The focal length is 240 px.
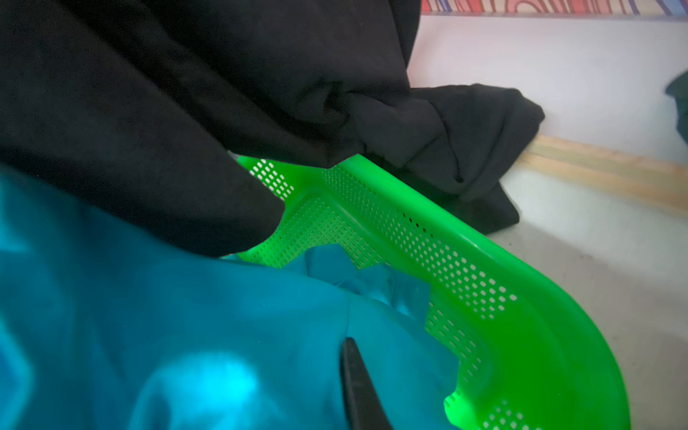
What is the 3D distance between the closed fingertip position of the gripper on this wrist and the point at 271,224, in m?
0.07

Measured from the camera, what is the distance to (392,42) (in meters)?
0.24

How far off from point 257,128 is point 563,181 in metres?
0.31

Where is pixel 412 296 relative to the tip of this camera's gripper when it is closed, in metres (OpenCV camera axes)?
(0.082, 0.028, 0.152)

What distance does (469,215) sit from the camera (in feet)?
0.83

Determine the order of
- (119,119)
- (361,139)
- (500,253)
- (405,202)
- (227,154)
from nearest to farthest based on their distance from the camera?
(119,119)
(227,154)
(500,253)
(405,202)
(361,139)

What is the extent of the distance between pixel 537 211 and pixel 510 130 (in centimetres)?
8.8

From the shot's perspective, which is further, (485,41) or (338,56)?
(485,41)

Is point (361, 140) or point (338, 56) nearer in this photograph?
point (338, 56)

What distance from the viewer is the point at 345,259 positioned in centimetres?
29.3

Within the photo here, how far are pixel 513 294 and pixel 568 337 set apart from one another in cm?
3.2

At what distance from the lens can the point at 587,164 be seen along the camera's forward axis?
22.5 cm

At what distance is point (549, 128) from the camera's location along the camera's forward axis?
0.921 ft

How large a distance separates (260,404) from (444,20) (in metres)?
0.57

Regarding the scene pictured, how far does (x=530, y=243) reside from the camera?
0.789 feet

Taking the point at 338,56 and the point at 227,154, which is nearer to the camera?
the point at 227,154

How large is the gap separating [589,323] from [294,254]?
28.4 cm

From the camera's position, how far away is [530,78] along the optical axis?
31.7 cm

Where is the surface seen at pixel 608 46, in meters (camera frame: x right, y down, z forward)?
(0.340, -0.192, 0.295)

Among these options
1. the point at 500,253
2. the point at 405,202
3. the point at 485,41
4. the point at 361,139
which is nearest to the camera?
the point at 500,253

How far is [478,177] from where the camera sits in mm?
230

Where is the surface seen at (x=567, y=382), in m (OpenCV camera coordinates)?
(0.145, 0.096, 0.148)

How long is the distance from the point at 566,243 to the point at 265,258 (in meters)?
0.35

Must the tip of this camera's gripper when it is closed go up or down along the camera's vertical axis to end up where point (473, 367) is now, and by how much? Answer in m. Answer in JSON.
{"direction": "down", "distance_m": 0.079}

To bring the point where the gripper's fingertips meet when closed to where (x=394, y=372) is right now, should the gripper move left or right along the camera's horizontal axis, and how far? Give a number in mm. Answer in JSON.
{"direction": "right", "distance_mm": 21}

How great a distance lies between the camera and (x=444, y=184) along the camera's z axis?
240mm

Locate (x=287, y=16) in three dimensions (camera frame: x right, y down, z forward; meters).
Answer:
(-0.024, -0.099, 0.129)
